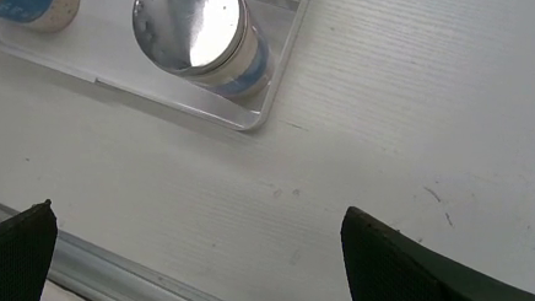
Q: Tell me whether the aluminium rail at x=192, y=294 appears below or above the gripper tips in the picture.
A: Below
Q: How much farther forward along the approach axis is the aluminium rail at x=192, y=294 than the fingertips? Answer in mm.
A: 89 millimeters
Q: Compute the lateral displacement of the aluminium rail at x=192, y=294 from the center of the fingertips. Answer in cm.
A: Left by 1.6 centimeters
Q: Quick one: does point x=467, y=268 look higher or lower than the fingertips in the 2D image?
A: Lower
